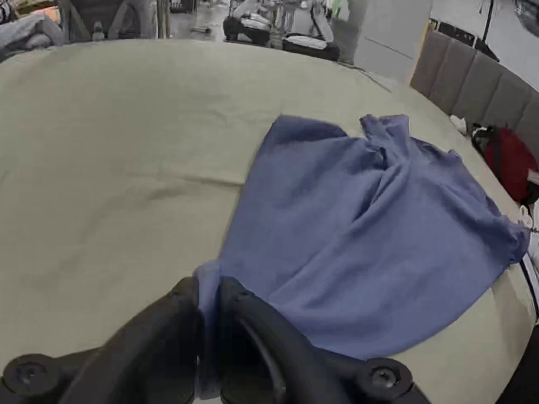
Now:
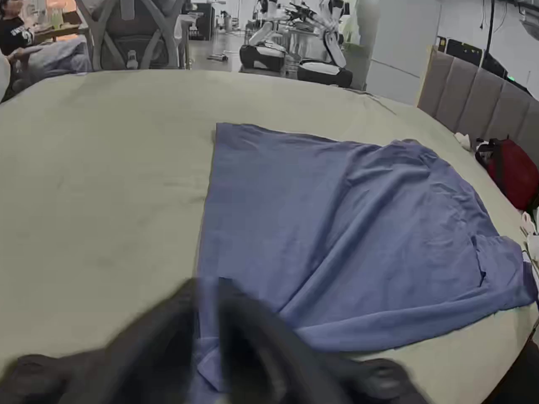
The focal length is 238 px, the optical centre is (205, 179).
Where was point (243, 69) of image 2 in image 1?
[226, 41]
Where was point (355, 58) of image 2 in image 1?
[343, 34]
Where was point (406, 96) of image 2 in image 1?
[397, 75]
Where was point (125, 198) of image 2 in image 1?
[67, 201]
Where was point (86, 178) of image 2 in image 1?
[29, 175]
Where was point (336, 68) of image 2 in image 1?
[323, 42]
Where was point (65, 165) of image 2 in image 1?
[9, 158]
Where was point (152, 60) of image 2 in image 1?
[122, 31]
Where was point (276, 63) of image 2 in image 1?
[261, 36]
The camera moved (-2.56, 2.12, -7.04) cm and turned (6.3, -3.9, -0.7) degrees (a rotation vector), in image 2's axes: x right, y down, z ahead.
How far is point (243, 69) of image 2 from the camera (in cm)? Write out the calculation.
Match in image 1: (226, 41)
Lens distortion: too large to triangulate
Estimated depth ~ 335.4 cm
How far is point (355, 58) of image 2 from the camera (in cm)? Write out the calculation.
Match in image 1: (343, 34)
Lens distortion: too large to triangulate
Estimated depth ~ 276.6 cm
